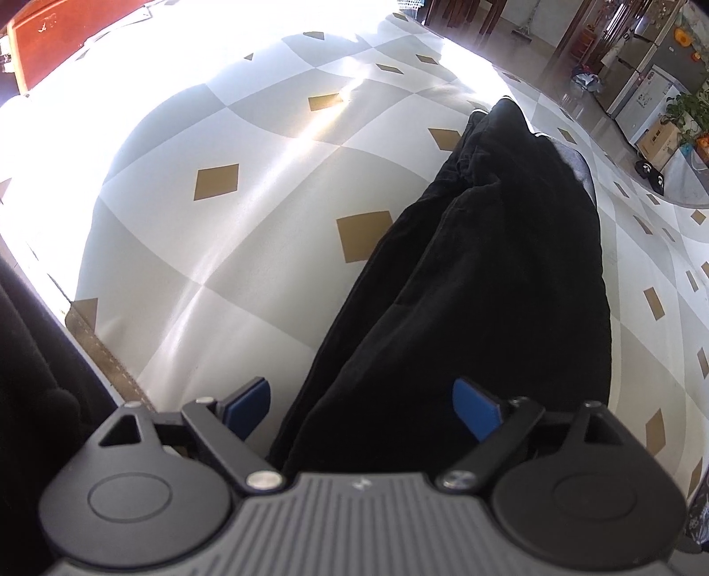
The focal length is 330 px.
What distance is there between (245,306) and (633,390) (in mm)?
349

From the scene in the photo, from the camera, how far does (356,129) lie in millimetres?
319

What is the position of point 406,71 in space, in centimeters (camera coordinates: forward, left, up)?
(47.5, -7.8, 41.4)

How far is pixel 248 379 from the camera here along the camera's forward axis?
7.19 inches

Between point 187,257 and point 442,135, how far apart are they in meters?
0.295

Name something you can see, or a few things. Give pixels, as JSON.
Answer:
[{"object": "long black fabric garment", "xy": [487, 288]}]

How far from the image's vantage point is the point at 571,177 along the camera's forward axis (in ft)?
1.104

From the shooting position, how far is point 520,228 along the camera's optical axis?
24.7cm

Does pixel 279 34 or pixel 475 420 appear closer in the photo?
pixel 475 420

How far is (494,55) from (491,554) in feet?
9.176

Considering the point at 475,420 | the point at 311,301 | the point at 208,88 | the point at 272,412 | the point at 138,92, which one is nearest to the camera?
the point at 475,420

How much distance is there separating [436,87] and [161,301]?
498 millimetres

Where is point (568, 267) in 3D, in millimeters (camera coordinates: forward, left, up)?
(233, -171, 31)

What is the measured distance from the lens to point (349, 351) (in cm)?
18.7

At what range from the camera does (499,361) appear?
0.649 feet

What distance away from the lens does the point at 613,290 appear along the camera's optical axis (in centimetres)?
28.8

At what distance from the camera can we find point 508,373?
0.196m

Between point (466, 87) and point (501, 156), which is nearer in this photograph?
point (501, 156)
